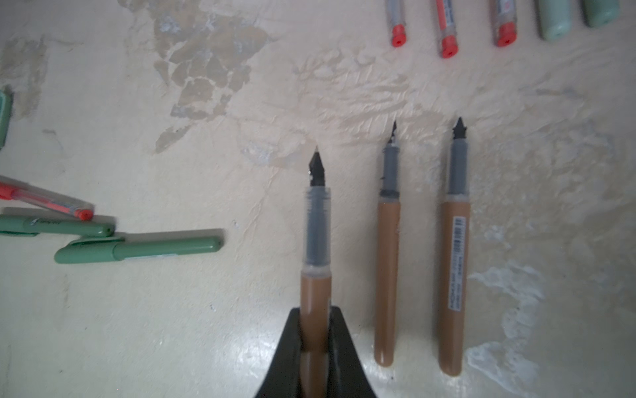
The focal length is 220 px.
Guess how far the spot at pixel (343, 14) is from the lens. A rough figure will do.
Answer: About 15 cm.
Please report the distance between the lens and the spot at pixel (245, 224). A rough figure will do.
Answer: About 15 cm.
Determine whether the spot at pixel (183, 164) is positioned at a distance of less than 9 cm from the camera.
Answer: Nope.
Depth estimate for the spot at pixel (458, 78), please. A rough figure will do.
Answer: About 13 cm.
